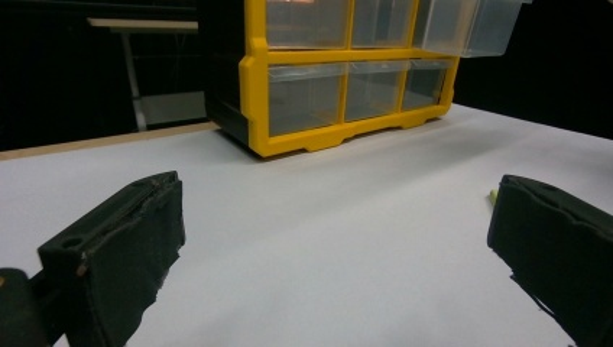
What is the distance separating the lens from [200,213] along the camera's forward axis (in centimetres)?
26.7

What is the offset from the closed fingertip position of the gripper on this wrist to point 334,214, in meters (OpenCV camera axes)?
(0.015, 0.028, 0.160)

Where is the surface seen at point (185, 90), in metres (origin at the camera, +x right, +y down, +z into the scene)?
(-0.634, -0.437, 1.642)

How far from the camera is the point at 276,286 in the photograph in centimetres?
19.6

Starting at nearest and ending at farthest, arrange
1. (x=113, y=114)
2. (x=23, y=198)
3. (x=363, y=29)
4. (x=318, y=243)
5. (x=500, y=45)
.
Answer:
(x=318, y=243) < (x=23, y=198) < (x=363, y=29) < (x=500, y=45) < (x=113, y=114)

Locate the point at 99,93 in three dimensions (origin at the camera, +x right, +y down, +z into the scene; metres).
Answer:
(-0.934, -0.362, 1.402)

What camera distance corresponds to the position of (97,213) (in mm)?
67

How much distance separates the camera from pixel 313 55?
0.35 meters

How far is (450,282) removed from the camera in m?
0.21

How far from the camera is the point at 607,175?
37.3cm

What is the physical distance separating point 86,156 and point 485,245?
0.41 metres

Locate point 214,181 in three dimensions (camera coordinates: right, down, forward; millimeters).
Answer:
(-93, 8, 318)

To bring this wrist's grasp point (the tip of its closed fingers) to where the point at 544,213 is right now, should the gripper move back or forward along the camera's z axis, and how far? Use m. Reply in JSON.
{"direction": "back", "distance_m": 0.038}

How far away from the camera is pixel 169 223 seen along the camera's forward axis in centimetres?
8.5

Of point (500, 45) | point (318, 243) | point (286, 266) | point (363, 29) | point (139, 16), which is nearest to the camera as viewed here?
point (286, 266)

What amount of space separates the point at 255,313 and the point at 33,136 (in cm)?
160.5

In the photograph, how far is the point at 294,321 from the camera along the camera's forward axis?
17.5cm

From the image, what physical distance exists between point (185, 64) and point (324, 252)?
5.372ft

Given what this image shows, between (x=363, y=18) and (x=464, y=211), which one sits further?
(x=363, y=18)

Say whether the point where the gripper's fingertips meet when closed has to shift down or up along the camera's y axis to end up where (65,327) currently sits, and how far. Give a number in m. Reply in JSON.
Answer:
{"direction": "down", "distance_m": 0.022}

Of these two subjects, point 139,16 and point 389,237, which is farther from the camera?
point 139,16

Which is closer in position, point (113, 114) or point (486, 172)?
point (486, 172)

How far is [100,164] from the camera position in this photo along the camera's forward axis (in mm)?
340

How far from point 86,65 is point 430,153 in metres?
1.51

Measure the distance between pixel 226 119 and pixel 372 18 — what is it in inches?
8.79

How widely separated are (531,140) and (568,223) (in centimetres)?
50.5

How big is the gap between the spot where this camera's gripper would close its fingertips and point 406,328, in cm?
11.0
